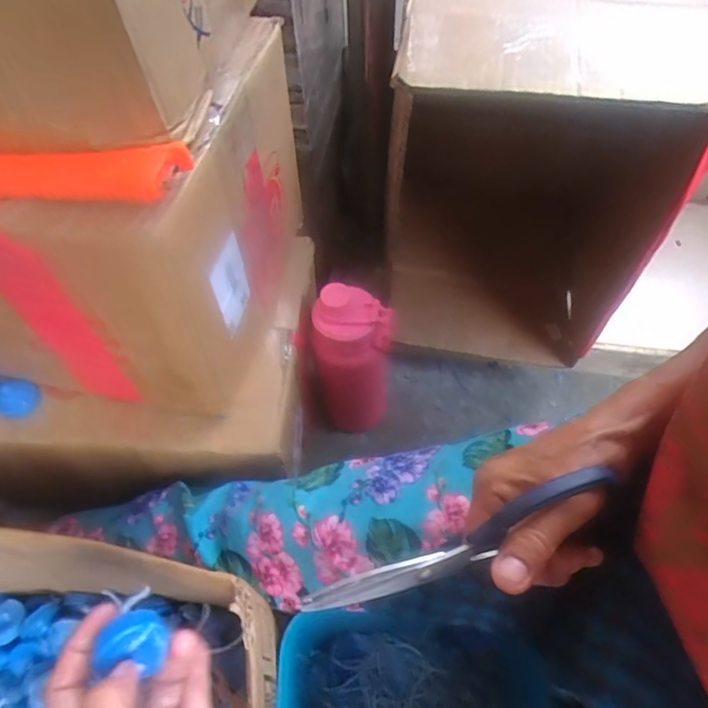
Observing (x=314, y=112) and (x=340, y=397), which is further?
(x=340, y=397)

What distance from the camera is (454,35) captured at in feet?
1.385

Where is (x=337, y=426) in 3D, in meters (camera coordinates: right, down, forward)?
(-0.021, 0.096, 0.702)

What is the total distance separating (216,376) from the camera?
0.421 m

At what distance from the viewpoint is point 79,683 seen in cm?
26.3

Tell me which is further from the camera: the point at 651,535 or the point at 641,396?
the point at 641,396

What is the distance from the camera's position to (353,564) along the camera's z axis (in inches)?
14.74

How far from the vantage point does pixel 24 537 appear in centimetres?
37.1

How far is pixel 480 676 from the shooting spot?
0.465 metres

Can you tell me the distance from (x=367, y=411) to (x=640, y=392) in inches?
17.23

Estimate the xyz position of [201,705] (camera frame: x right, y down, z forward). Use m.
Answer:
(-0.081, 0.185, 0.281)

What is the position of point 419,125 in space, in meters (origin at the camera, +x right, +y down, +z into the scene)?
(0.053, -0.187, 0.437)

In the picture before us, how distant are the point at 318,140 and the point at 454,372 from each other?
1.157 ft

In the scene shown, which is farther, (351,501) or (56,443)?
(56,443)

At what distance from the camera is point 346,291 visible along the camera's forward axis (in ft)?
1.731

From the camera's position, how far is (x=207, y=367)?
408 millimetres

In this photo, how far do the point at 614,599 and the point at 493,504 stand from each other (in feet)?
0.270

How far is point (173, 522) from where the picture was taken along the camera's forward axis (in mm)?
461

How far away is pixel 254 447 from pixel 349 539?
134mm

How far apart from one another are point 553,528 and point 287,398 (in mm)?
293

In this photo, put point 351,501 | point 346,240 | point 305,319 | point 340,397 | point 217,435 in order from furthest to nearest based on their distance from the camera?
point 346,240, point 340,397, point 305,319, point 217,435, point 351,501

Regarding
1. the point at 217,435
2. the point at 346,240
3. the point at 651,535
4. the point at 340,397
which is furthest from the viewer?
the point at 346,240

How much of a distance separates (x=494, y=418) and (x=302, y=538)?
389 mm
